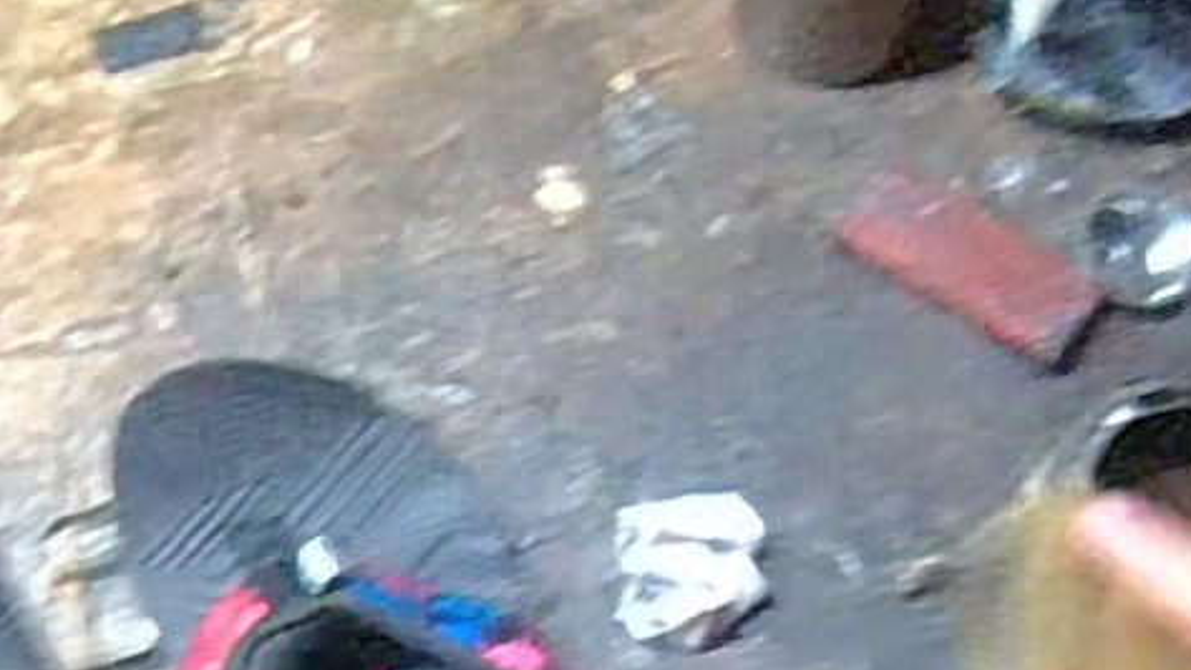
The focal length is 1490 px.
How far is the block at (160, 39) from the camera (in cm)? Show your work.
Opposite edges: (93, 56), (211, 23)
True size: about 5.0 cm
Apparent size = sqrt((211 - 93)^2 + (56 - 23)^2) = 123 px
Distance from the camera = focal length * true size / apparent size = 1490 * 5.0 / 123 = 60.6 cm
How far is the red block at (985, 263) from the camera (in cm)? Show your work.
Opposite edges: (860, 198), (1090, 334)
True size: about 9.6 cm
Apparent size = sqrt((1090 - 860)^2 + (334 - 198)^2) = 267 px
Distance from the camera = focal length * true size / apparent size = 1490 * 9.6 / 267 = 53.6 cm
